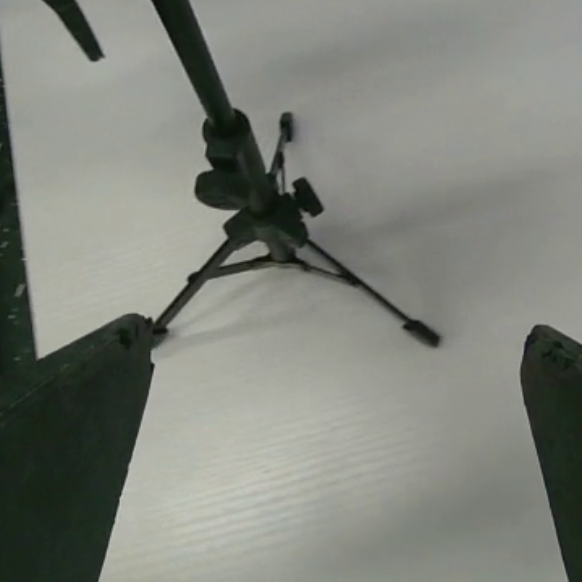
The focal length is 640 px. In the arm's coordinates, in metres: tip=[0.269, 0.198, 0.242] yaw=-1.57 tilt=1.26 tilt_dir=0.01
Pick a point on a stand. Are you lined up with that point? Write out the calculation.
Stand: at (301, 202)
Spot straight below the gripper: (355, 439)
Offset right in the picture: about -0.026 m
Offset up in the picture: about 0.110 m
Picture right, in the arm's axes = (cos(yaw), sin(yaw)) = (cos(-1.57), sin(-1.57)) = (0.001, -1.000)
Picture up, in the arm's axes = (-sin(yaw), cos(yaw)) = (1.000, 0.001)
Move = offset right * picture right + offset up * picture up = -0.026 * (0.001, -1.000) + 0.110 * (1.000, 0.001) = (0.110, 0.026) m
Goal = tip + move = (0.269, 0.198) + (0.110, 0.026) = (0.379, 0.224) m
Distance to move = sqrt(0.110^2 + 0.026^2) = 0.113 m
Lined up (within 0.02 m)? 0.113 >= 0.02, so no
